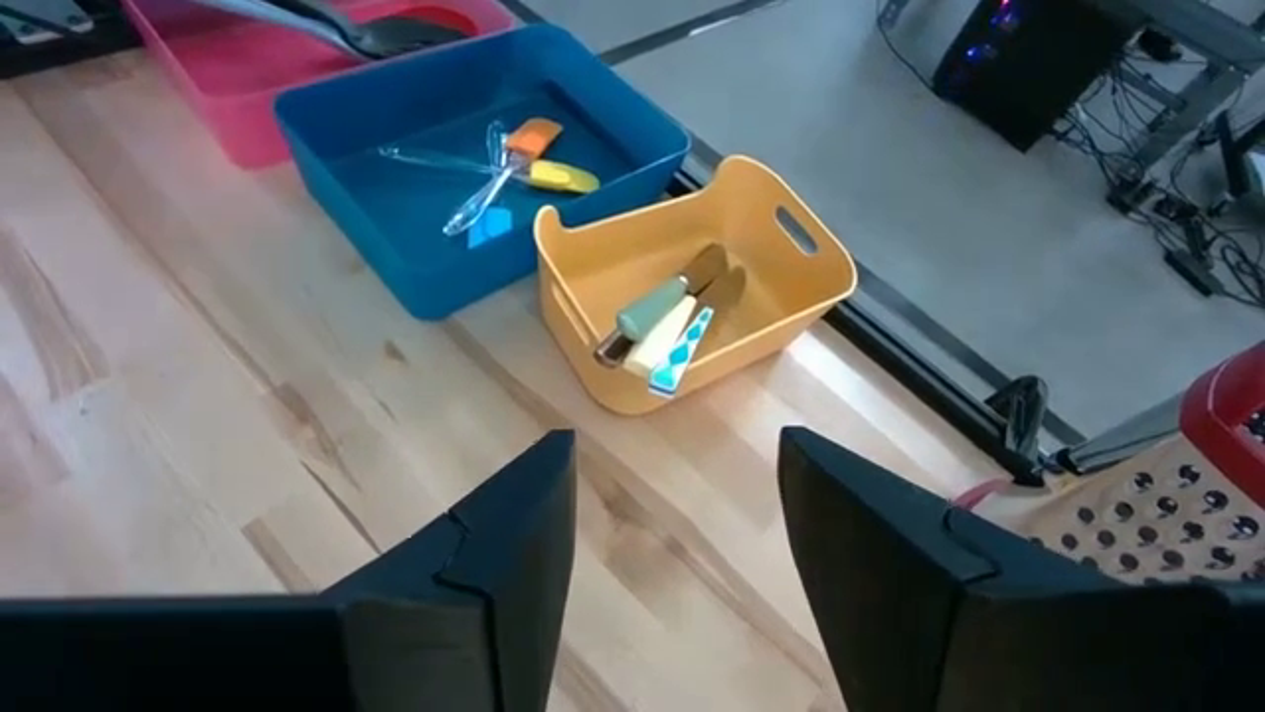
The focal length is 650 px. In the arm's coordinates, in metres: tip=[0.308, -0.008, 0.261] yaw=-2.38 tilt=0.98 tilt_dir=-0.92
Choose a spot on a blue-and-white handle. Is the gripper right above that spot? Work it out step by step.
Blue-and-white handle: at (669, 372)
Spot straight below the gripper: (564, 686)
Gap right in the image ~ 0.038 m
Gap up in the image ~ 0.136 m
Image right, in the arm's axes = (cos(yaw), sin(yaw)) = (cos(-2.38), sin(-2.38)) = (-0.724, -0.690)
Image up, in the arm's axes = (-sin(yaw), cos(yaw)) = (0.690, -0.724)
Move = gap right * image right + gap up * image up = 0.038 * (-0.724, -0.690) + 0.136 * (0.690, -0.724) = (0.066, -0.125) m
Goal = tip + move = (0.308, -0.008) + (0.066, -0.125) = (0.374, -0.133) m
Length of the move = sqrt(0.066**2 + (-0.125)**2) = 0.141 m
Lined up (within 0.02 m)? 0.141 >= 0.02, so no
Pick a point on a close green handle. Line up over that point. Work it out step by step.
Close green handle: at (647, 309)
Spot straight below the gripper: (564, 686)
Gap right in the image ~ 0.029 m
Gap up in the image ~ 0.182 m
Image right, in the arm's axes = (cos(yaw), sin(yaw)) = (cos(-2.38), sin(-2.38)) = (-0.724, -0.690)
Image up, in the arm's axes = (-sin(yaw), cos(yaw)) = (0.690, -0.724)
Move = gap right * image right + gap up * image up = 0.029 * (-0.724, -0.690) + 0.182 * (0.690, -0.724) = (0.105, -0.152) m
Goal = tip + move = (0.308, -0.008) + (0.105, -0.152) = (0.413, -0.160) m
Length of the move = sqrt(0.105**2 + (-0.152)**2) = 0.185 m
Already lined up (within 0.02 m)? 0.185 >= 0.02, so no
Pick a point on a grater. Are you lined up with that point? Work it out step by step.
Grater: at (1157, 521)
Spot straight below the gripper: (564, 686)
Gap right in the image ~ 0.252 m
Gap up in the image ~ 0.054 m
Image right, in the arm's axes = (cos(yaw), sin(yaw)) = (cos(-2.38), sin(-2.38)) = (-0.724, -0.690)
Image up, in the arm's axes = (-sin(yaw), cos(yaw)) = (0.690, -0.724)
Move = gap right * image right + gap up * image up = 0.252 * (-0.724, -0.690) + 0.054 * (0.690, -0.724) = (-0.145, -0.213) m
Goal = tip + move = (0.308, -0.008) + (-0.145, -0.213) = (0.163, -0.221) m
Length of the move = sqrt((-0.145)**2 + (-0.213)**2) = 0.258 m
Lined up (within 0.02 m)? 0.258 >= 0.02, so no
